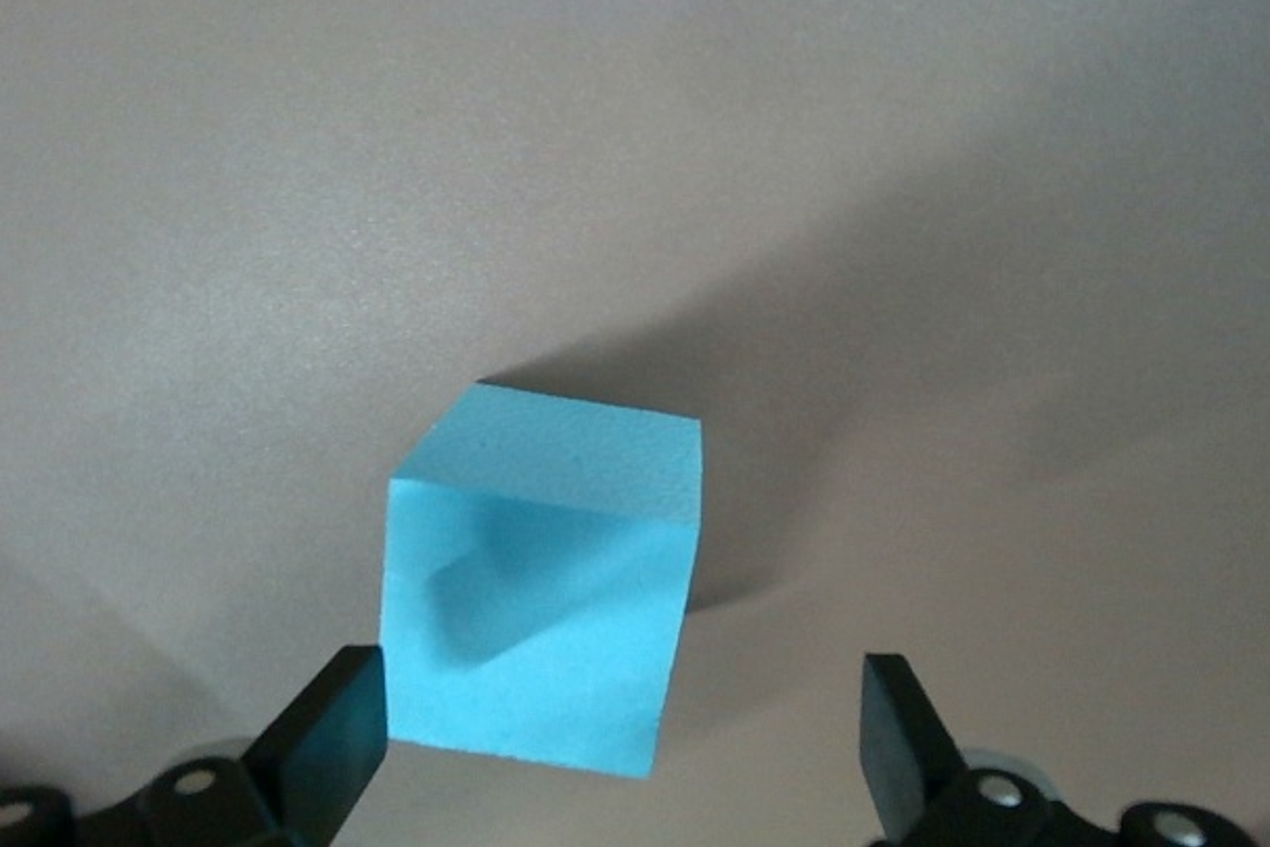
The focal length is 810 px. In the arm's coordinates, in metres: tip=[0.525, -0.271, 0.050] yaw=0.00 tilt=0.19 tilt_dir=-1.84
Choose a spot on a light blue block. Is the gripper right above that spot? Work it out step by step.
Light blue block: at (540, 588)
Going straight down, the gripper lands at: (625, 693)
Offset right in the image ≈ -0.015 m
Offset up in the image ≈ 0.025 m
Image right, in the arm's axes = (cos(yaw), sin(yaw)) = (cos(0.00), sin(0.00)) = (1.000, 0.000)
Image up, in the arm's axes = (-sin(yaw), cos(yaw)) = (0.000, 1.000)
Move = offset right × image right + offset up × image up = -0.015 × (1.000, 0.000) + 0.025 × (0.000, 1.000) = (-0.015, 0.025) m
Target = tip + move = (0.525, -0.271) + (-0.015, 0.025) = (0.510, -0.246) m
Length of the move = √((-0.015)² + 0.025²) = 0.029 m
Lined up (within 0.02 m)? 0.029 ≥ 0.02, so no
